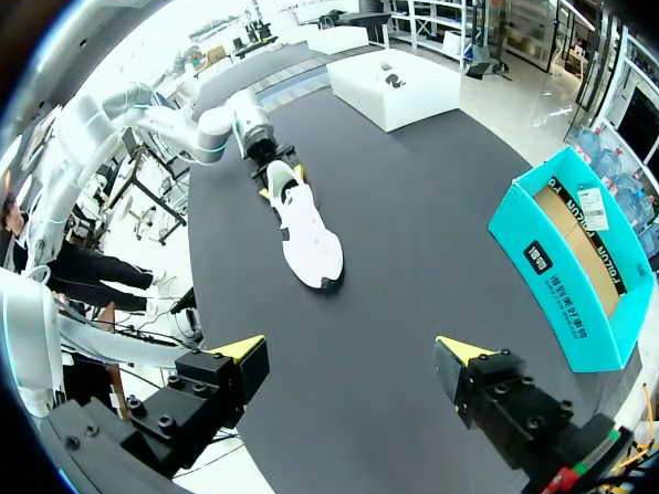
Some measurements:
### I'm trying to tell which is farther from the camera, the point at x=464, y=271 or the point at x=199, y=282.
That's the point at x=199, y=282.

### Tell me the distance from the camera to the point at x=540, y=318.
It's roughly 299mm from the lens.

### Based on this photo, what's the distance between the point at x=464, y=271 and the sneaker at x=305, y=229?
It comes to 325mm.

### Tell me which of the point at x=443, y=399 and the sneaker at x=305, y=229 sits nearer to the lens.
Closer: the point at x=443, y=399

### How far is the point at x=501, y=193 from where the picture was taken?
The depth is 435mm.

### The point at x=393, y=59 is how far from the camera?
Maybe 677mm.

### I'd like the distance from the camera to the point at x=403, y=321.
Roughly 384mm.

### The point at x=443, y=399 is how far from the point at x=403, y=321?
Best guess: 168mm.

